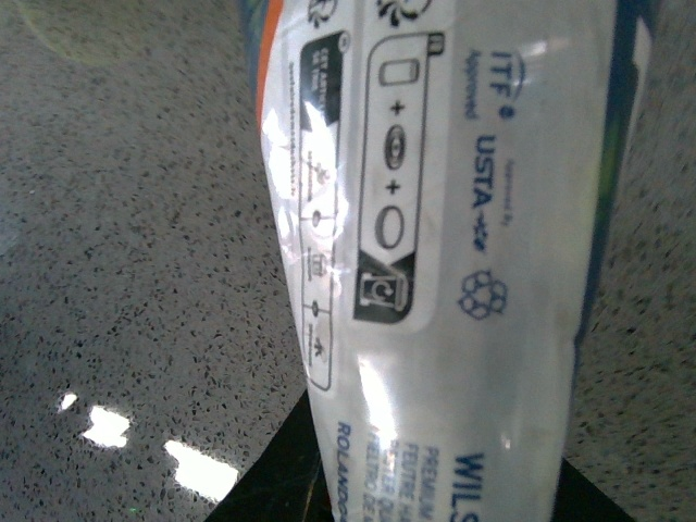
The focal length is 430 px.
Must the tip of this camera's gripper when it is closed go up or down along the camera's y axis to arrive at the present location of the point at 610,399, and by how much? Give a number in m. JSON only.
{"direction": "down", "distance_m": 0.020}

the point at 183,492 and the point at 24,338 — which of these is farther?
the point at 24,338

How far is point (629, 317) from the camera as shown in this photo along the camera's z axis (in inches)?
5.35

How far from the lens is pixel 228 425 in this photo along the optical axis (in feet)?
0.56

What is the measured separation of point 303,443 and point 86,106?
213 mm

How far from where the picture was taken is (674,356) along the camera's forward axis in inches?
5.17

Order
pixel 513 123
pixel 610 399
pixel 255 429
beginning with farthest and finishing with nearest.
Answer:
pixel 255 429
pixel 610 399
pixel 513 123

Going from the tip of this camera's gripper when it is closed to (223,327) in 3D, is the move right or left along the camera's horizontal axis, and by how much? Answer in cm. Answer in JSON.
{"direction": "left", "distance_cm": 5.8}

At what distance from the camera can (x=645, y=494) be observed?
0.426 feet

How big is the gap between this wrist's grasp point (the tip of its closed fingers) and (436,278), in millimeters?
52

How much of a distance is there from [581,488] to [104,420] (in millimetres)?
189

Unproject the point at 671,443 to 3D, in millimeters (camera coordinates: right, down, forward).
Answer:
(97, 53, 129)

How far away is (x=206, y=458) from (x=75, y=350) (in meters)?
0.08

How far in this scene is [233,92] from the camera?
186mm

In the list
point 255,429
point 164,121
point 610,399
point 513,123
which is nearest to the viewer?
point 513,123

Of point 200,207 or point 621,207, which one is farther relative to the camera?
point 200,207

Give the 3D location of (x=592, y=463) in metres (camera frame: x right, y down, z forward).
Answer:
(0.076, 0.062, 0.135)

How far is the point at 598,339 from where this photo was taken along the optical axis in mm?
138

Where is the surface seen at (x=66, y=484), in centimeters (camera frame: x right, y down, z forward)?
(-12.3, 9.6, 18.8)

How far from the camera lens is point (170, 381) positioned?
0.18 m

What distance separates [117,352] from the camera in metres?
0.19

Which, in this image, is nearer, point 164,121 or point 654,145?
point 654,145

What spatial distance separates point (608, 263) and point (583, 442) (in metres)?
0.06

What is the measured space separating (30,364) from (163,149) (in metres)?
0.12

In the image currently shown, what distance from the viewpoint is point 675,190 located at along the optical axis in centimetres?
13.6

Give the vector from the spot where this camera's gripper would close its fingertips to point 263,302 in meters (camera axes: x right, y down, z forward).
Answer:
(-0.041, -0.008, 0.069)

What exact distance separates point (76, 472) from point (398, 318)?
0.20 metres
